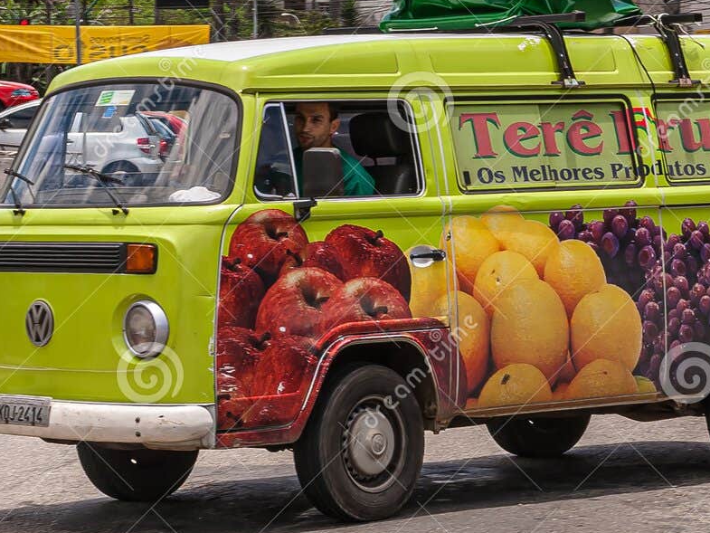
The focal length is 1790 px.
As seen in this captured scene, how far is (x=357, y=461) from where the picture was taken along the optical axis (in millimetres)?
8690

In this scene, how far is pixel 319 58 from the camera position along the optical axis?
28.7 ft

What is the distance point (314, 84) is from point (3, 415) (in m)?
2.20

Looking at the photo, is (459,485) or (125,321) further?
(459,485)

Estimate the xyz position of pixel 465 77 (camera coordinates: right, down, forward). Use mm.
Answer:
(566, -972, 9221)

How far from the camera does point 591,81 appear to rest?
9.75m

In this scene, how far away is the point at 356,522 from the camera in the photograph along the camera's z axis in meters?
8.70

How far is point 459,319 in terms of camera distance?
8.99m

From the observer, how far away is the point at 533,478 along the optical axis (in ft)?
34.4

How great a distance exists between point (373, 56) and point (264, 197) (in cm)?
103

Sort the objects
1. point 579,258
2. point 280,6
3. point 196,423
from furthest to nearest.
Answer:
point 280,6
point 579,258
point 196,423

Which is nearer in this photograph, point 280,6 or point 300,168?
point 300,168

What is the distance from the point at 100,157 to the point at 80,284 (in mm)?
671

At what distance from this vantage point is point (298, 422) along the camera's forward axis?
8.37 metres

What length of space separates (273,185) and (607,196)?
6.80 feet

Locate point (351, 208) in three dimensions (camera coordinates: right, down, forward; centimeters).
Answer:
(-2, -28, 863)

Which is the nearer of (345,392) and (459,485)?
(345,392)

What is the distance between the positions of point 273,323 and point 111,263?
2.63 feet

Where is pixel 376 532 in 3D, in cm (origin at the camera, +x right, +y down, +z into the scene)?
(10, 127, 854)

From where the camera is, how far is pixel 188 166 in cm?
840

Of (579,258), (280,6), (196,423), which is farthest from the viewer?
(280,6)

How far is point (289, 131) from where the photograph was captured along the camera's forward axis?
28.3 ft

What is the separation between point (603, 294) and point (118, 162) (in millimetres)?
2713
